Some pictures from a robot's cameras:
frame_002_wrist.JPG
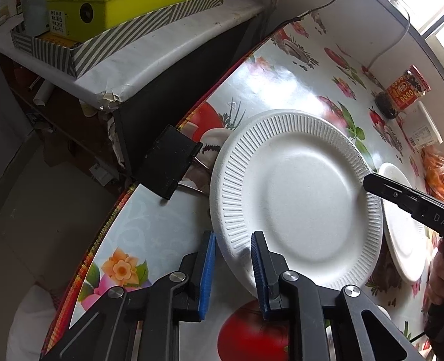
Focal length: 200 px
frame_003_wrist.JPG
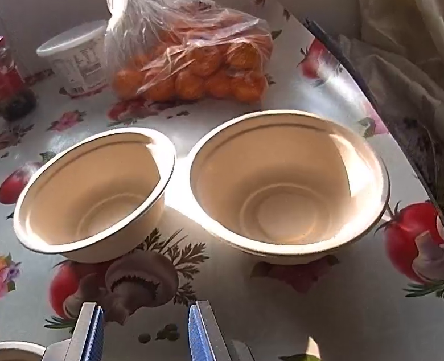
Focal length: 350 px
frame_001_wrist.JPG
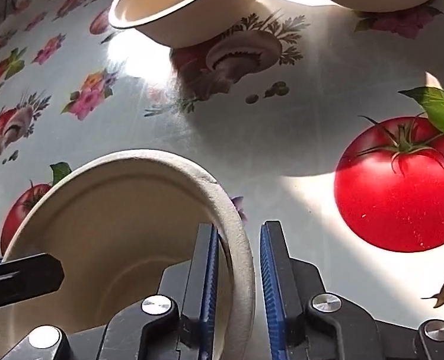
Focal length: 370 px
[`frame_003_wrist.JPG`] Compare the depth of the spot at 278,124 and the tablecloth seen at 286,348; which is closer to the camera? The closer one is the tablecloth seen at 286,348.
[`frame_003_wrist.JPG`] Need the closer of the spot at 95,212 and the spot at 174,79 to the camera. The nearer one is the spot at 95,212.
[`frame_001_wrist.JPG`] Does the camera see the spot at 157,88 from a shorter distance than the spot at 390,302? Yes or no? No
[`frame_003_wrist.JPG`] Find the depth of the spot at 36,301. Depth: 22.9 centimetres.
